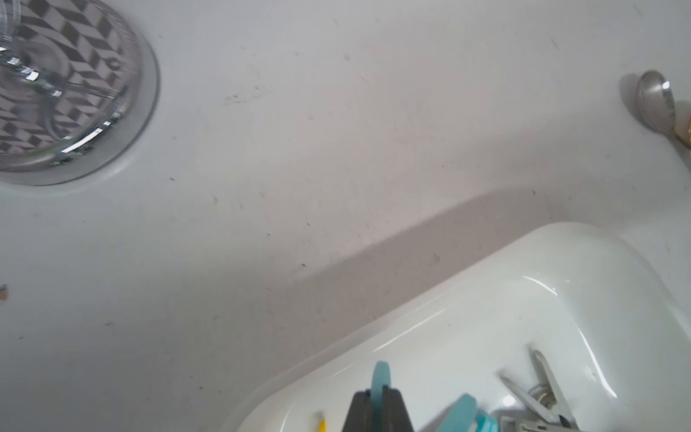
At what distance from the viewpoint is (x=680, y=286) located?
0.712ft

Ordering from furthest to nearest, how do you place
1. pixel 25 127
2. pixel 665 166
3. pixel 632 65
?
1. pixel 632 65
2. pixel 665 166
3. pixel 25 127

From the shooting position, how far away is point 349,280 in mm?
213

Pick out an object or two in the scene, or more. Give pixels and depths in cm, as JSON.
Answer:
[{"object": "glare-streaked storage box", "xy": [602, 312], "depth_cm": 20.9}]

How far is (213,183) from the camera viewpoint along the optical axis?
9.10 inches

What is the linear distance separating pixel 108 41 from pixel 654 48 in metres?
0.482

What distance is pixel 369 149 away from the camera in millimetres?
242

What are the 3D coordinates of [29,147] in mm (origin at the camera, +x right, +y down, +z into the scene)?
(-219, -44, 215)

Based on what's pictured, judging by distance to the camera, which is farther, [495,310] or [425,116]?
[425,116]

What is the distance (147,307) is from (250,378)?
0.276 feet

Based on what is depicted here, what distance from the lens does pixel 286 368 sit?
0.641 ft

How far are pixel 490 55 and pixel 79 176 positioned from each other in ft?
1.157

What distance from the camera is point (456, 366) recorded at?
19.8 centimetres

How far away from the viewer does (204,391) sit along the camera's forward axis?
190 mm

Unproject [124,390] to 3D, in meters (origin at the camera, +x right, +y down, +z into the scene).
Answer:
(-0.138, 0.103, 0.189)

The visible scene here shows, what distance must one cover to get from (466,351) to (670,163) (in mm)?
237

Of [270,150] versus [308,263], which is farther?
[270,150]

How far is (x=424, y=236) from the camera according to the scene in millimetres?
223
